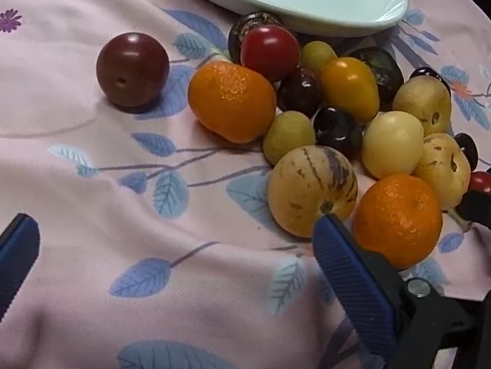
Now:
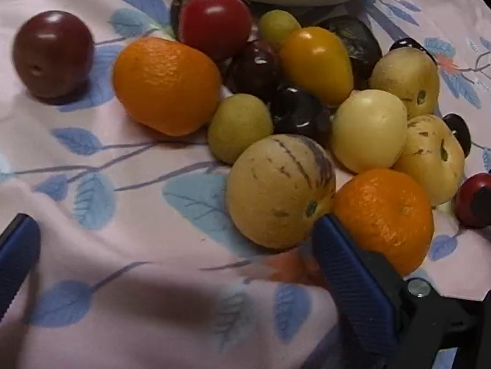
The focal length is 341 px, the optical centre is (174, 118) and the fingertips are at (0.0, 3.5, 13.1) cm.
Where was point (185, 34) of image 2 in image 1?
[246, 60]
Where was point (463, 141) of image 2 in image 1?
[470, 157]
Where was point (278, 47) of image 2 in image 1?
[319, 73]
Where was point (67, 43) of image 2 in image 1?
[149, 61]
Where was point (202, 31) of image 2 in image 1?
[261, 58]
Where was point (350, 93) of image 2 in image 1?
[377, 113]
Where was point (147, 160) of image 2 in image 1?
[213, 162]
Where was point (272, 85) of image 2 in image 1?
[315, 105]
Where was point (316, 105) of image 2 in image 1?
[351, 122]
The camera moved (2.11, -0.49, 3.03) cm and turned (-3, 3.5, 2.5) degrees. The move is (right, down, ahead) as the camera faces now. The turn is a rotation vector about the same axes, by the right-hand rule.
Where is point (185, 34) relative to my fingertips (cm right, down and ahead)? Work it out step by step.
Same point in image 1: (246, 60)
Lens distortion: small
With the camera's turn undone = (246, 60) rotated by (3, -3.5, -2.5) degrees = (222, 40)
Disparity in x = 222 - 185 = 37 px
Pixels from centre = 222 - 174 = 48 px
Depth = (focal length * move right - pixels from centre * move ahead) / disparity = (341 * 2.11 - 48 * 3.03) / 37 = (719.51 - 145.44) / 37 = 574.07 / 37 = 15.5 cm
Right of the camera = (x - centre x) * depth / focal length = (185 - 174) * 15.5 / 341 = 0.5 cm
Down from the camera = (y - centre y) * depth / focal length = (34 - 118) * 15.5 / 341 = -3.8 cm
Offset = (right, down, depth) - fingertips = (0.5, -3.8, 15.5) - (0.0, 3.5, 13.1) = (0.5, -7.3, 2.4) cm
Is that point where the fingertips would close? no
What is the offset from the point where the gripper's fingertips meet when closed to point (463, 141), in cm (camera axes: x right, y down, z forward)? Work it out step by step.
Same point in image 1: (470, 157)
Lens distortion: too large to triangulate
Estimated depth ~ 14.2 cm
Right of the camera ~ 16.6 cm
Down from the camera ~ 1.3 cm
Offset = (right, down, depth) - fingertips = (16.6, 1.3, 14.2) - (0.0, 3.5, 13.1) = (16.6, -2.2, 1.1) cm
Is that point where the fingertips would close? no
